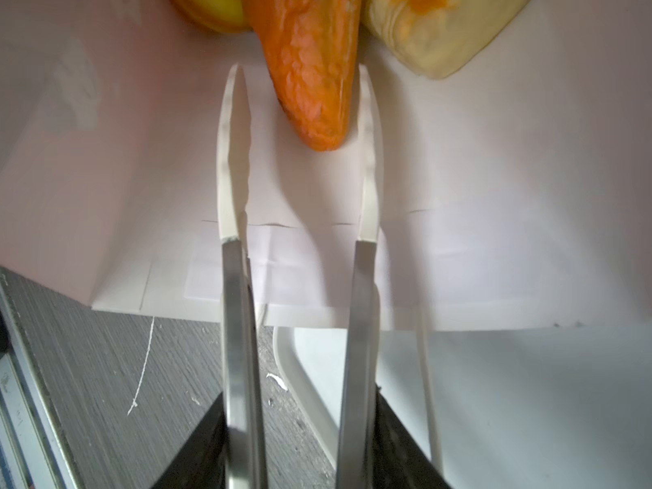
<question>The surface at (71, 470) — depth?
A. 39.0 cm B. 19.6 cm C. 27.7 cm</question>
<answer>B. 19.6 cm</answer>
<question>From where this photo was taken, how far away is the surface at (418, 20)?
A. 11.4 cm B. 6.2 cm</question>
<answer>A. 11.4 cm</answer>
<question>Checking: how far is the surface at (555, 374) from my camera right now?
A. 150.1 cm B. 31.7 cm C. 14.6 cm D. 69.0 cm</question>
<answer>C. 14.6 cm</answer>
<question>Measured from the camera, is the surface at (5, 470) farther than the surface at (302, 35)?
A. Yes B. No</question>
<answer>A. Yes</answer>
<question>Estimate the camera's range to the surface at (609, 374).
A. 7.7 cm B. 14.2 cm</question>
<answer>B. 14.2 cm</answer>
